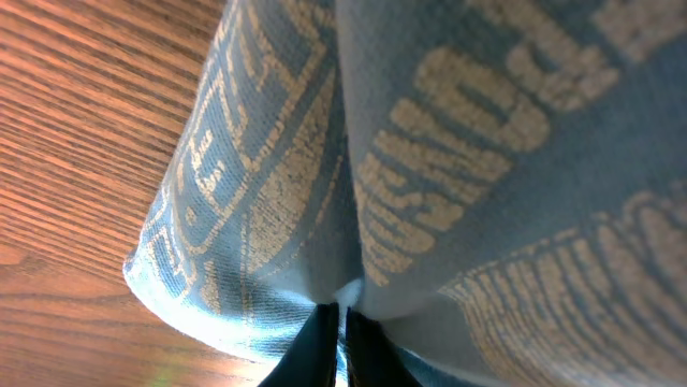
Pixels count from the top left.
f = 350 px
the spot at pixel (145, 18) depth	60 mm.
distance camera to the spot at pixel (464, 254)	82 mm.
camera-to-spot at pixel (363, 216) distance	79 mm.
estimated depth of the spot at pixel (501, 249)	79 mm.
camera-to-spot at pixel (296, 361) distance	62 mm.
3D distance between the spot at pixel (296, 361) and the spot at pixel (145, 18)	66 mm.
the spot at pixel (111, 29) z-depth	62 mm.
